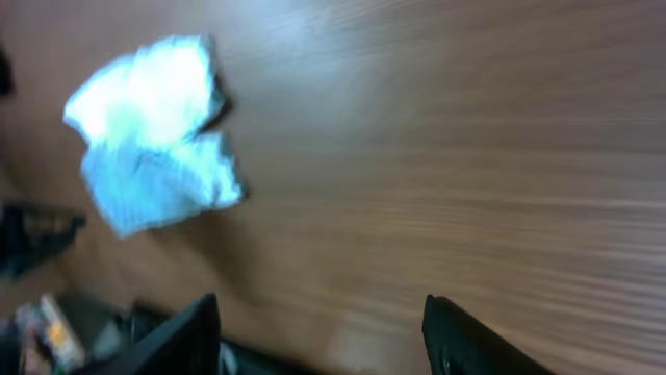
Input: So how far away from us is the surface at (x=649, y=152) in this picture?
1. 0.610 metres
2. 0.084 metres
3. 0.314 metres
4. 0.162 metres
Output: 4.
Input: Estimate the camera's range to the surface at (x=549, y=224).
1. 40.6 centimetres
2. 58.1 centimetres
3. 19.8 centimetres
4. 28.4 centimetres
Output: 3.
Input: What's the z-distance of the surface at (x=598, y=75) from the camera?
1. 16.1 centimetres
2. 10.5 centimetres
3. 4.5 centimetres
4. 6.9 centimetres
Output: 1.
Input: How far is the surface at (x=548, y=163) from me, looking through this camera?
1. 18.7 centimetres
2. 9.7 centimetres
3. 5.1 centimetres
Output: 1.
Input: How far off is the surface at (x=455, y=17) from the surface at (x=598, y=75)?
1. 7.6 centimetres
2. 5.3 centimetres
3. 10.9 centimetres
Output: 1.
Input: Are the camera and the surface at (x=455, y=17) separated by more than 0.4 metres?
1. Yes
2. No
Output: 2.
